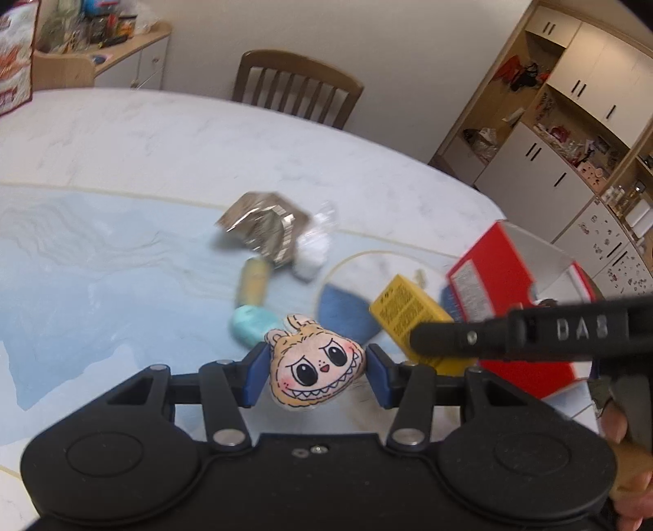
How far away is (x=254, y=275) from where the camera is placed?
0.25m

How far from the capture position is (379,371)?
0.385 ft

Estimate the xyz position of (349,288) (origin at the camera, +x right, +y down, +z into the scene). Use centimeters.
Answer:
(2.9, 1.0, 31.0)

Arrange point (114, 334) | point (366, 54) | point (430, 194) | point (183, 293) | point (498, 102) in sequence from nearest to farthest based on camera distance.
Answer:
point (114, 334)
point (183, 293)
point (430, 194)
point (366, 54)
point (498, 102)

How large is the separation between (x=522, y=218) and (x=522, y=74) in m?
1.63

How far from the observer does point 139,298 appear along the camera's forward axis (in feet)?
0.71

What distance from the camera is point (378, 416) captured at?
233 mm

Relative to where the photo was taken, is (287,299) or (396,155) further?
(396,155)

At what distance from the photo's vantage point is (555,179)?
1669 millimetres

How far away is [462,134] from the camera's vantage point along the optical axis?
263.9cm

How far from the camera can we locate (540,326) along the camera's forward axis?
3.52 inches

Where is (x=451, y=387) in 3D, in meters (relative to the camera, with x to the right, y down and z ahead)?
(0.044, 0.036, 0.091)

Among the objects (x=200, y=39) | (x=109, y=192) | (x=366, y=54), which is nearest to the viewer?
(x=109, y=192)

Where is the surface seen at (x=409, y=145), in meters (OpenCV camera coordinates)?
(0.420, -0.636, 1.312)

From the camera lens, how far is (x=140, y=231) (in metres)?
0.25

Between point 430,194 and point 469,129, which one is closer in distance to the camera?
point 430,194

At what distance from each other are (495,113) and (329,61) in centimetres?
232.1

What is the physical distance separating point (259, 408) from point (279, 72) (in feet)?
3.53

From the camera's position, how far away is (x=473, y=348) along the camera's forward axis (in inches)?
4.59

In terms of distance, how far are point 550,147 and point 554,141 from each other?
0.15m

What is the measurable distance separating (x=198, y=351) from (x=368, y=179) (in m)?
0.38

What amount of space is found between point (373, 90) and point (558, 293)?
1044 mm

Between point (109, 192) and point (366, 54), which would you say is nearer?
point (109, 192)
